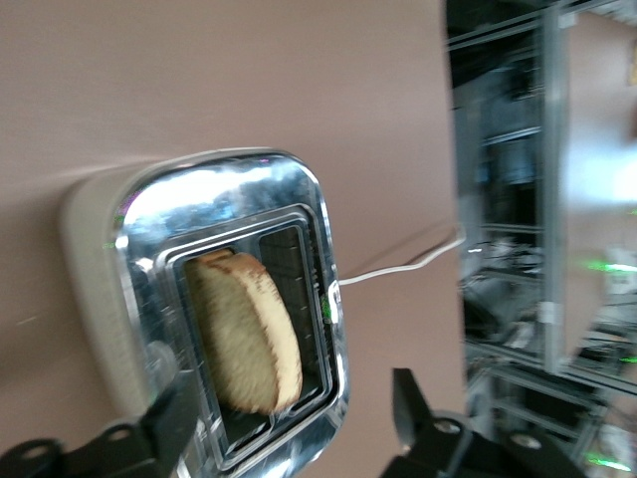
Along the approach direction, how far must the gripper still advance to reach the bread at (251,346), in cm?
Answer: 5.9 cm
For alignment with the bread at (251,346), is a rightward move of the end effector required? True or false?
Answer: false
